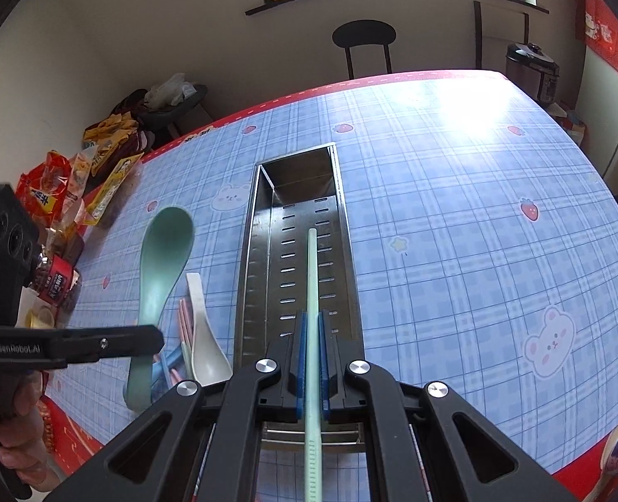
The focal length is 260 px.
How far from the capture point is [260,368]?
3.09 inches

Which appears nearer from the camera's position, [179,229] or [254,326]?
[179,229]

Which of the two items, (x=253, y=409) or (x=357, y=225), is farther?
(x=357, y=225)

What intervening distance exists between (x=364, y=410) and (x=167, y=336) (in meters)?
0.260

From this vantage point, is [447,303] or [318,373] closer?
[318,373]

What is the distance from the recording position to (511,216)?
201 mm

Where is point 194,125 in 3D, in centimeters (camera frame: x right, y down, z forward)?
(-58.7, -64.2, 110.0)

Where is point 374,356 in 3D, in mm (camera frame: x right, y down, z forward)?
(52, 83, 185)

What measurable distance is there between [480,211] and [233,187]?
31.3cm

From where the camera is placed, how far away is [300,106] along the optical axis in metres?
0.412

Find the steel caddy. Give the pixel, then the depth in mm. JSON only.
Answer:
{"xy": [298, 241], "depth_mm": 259}

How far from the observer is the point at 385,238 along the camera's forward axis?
234mm

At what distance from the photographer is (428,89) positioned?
1.141ft

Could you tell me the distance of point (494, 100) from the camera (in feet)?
0.968

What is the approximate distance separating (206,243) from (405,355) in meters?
0.254

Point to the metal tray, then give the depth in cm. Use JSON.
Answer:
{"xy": [246, 265], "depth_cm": 21.6}

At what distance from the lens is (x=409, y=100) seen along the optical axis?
0.342 m

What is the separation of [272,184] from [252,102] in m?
1.047

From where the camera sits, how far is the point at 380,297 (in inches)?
8.20

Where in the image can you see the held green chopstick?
(312, 274)
